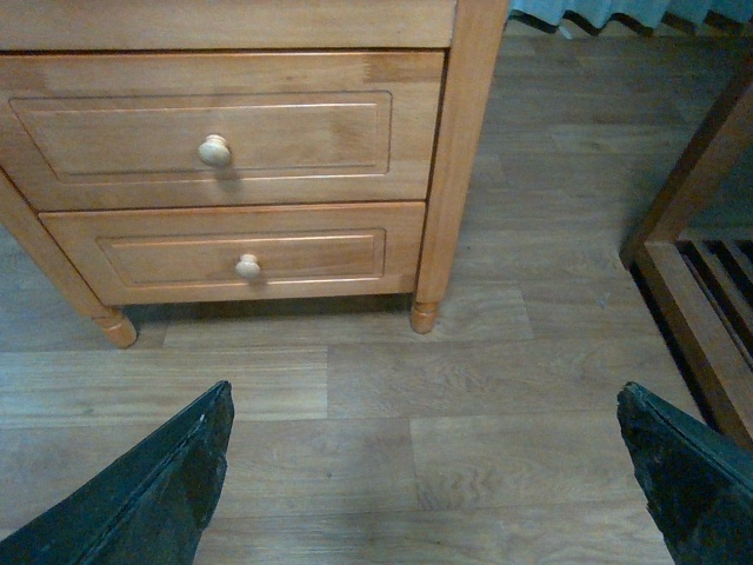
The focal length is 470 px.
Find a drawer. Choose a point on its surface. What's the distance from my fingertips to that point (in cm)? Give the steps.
Where the fingertips would meet: at (414, 393), depth: about 10.0 cm
Drawer: at (325, 250), depth: about 50.7 cm
Forward = object depth - fingertip depth = 50.7 - 10.0 = 40.7 cm
Right of the fingertips: about -6.4 cm
Down from the fingertips: about -6.4 cm
Total distance = sqrt(forward^2 + right^2 + down^2) = sqrt(40.7^2 + (-6.4)^2 + (-6.4)^2) = 41.7 cm
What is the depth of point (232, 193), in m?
0.436
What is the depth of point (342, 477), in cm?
54.5
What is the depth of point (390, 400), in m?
0.605
